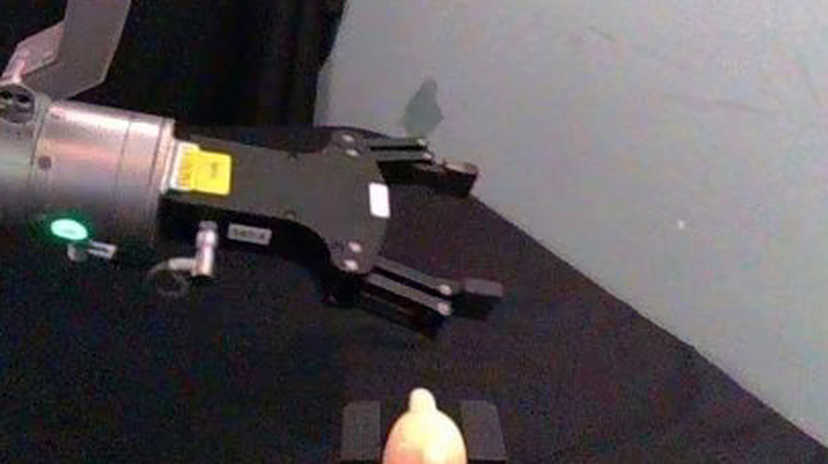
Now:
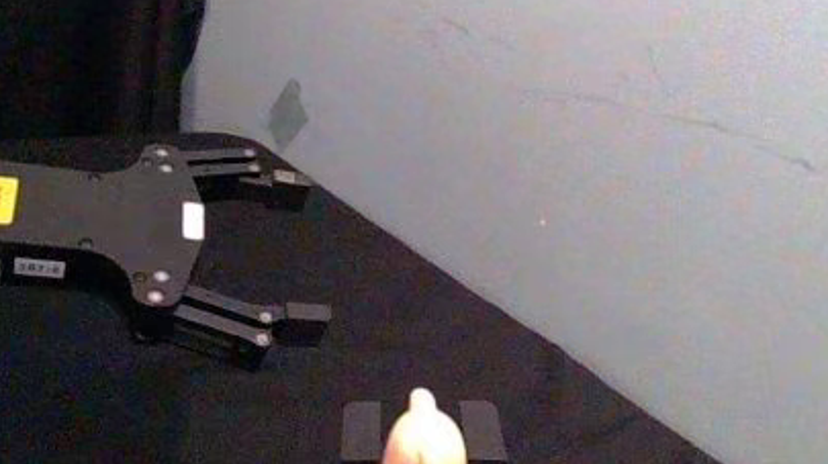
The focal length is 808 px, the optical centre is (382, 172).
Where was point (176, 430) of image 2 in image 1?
[339, 393]
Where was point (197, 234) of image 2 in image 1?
[383, 211]
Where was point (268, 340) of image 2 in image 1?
[449, 310]
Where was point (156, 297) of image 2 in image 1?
[352, 265]
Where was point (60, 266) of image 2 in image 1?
[266, 234]
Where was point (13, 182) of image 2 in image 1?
[226, 159]
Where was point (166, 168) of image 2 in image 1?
[353, 152]
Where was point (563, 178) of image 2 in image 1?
[704, 183]
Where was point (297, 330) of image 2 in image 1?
[471, 303]
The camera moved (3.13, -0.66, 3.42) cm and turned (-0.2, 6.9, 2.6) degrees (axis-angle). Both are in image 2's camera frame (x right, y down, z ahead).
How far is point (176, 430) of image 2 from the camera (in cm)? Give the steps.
Same point in image 1: (339, 393)
Lens distortion: small
With the camera's turn undone = (339, 393) rotated by (0.2, -6.9, -2.6) degrees = (251, 397)
Parallax in x = 251 − 176 = 75 px
Pixels from centre = 251 − 382 = -131 px
Depth = (focal length × move right − pixels from centre × move ahead) ÷ parallax = (808 × 3.13 − (-131) × 3.42) ÷ 75 = (2529.04 − (-448.02)) ÷ 75 = 2977.06 ÷ 75 = 39.7 cm
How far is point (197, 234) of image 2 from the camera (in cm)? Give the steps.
Same point in image 1: (383, 211)
Lens distortion: small
With the camera's turn undone = (383, 211) rotated by (0.2, -6.9, -2.6) degrees = (287, 211)
Parallax in x = 287 − 197 = 90 px
Pixels from centre = 287 − 382 = -95 px
Depth = (focal length × move right − pixels from centre × move ahead) ÷ parallax = (808 × 3.13 − (-95) × 3.42) ÷ 90 = (2529.04 − (-324.9)) ÷ 90 = 2853.94 ÷ 90 = 31.7 cm
